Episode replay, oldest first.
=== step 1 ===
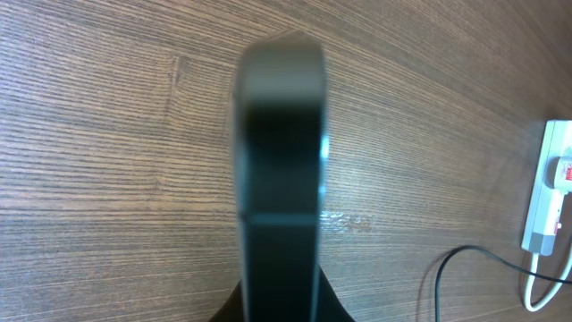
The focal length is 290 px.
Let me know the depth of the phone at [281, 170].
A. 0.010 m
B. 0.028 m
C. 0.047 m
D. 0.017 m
C
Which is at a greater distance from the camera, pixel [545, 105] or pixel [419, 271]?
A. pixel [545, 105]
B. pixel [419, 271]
A
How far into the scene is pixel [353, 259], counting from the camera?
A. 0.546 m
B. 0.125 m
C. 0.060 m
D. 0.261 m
D
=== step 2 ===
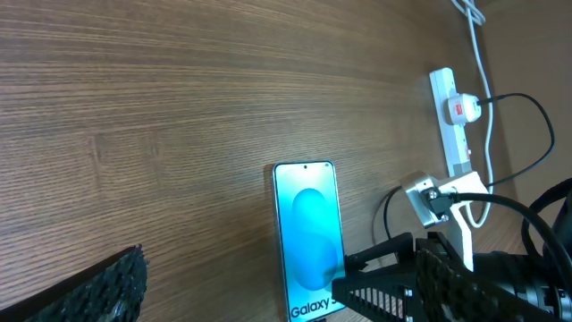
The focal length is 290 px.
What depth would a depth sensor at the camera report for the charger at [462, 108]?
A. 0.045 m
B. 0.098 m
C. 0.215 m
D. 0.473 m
D
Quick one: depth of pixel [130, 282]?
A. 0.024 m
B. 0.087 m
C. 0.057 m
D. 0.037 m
B
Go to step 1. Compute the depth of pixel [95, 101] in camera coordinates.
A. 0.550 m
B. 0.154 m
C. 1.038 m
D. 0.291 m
B
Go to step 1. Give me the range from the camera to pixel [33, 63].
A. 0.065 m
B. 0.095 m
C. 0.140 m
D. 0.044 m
C
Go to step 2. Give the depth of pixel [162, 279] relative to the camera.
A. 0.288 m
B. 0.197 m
B
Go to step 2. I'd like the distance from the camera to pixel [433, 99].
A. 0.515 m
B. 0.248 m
A
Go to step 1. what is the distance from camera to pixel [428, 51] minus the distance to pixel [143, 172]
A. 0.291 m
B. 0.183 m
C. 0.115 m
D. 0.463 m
C
